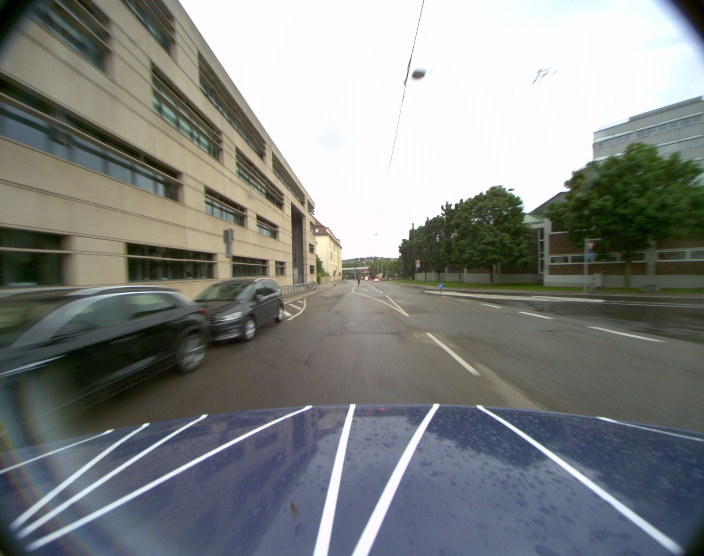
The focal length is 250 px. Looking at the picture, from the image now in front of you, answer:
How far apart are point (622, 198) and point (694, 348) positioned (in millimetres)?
16983

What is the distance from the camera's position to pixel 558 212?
69.8 ft

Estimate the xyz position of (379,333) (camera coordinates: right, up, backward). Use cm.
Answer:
(91, -185, -868)

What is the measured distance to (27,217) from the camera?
7195mm

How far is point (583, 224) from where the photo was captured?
19353 mm

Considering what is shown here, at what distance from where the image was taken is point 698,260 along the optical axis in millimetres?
20288

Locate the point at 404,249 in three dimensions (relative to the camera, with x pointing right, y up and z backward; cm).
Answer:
(1460, 887, -7138)

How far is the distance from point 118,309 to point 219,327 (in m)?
2.50

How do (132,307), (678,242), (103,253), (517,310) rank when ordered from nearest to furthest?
(132,307)
(103,253)
(517,310)
(678,242)

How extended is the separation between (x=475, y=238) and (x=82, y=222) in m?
32.1

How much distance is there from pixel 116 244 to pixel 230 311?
7.57 meters

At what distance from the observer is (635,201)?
16912mm

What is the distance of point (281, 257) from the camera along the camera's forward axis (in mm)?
29914

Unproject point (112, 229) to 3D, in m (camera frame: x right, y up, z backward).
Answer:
(-9.41, 2.00, -9.67)

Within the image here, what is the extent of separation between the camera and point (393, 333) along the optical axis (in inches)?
338

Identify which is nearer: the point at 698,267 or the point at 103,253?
the point at 103,253

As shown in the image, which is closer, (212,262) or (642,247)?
(212,262)

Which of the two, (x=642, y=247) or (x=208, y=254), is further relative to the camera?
(x=642, y=247)

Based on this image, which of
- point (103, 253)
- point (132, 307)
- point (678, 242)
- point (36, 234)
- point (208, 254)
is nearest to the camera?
point (132, 307)

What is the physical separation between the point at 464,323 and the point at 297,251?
132 feet

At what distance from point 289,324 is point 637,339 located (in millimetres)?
11060

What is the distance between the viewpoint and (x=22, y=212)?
7109 mm

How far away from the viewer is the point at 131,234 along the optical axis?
411 inches
